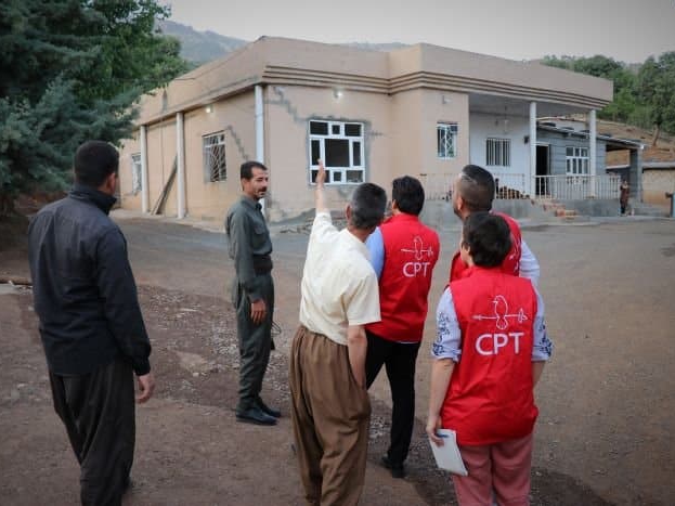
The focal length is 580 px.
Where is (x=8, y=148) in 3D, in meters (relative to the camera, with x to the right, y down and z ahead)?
(-4.84, -1.53, 8.44)

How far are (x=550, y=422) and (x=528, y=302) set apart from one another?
249 cm

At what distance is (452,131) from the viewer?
17890 mm

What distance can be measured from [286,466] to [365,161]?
46.8ft

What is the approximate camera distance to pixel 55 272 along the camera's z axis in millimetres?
2514

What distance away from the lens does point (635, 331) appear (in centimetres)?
637

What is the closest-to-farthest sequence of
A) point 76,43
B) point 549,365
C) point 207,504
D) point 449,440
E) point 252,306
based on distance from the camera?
point 449,440, point 207,504, point 252,306, point 549,365, point 76,43

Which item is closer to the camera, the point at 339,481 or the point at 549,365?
the point at 339,481

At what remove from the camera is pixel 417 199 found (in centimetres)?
341

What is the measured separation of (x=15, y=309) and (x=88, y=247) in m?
4.97

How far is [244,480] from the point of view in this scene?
340cm

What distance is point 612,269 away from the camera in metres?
9.68

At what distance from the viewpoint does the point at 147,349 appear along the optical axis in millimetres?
2634

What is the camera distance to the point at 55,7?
9.48 meters

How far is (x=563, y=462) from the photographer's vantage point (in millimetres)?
3837

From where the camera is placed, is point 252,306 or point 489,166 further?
point 489,166

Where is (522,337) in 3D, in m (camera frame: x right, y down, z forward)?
(0.73, 0.33, 2.33)

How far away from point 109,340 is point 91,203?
2.03ft

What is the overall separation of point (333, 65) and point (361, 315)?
580 inches

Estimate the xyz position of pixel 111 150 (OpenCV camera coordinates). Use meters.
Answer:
(-1.03, -0.47, 2.63)

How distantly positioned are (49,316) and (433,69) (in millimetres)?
15956

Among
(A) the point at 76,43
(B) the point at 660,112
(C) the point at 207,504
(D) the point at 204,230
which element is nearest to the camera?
(C) the point at 207,504

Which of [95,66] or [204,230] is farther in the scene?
[204,230]
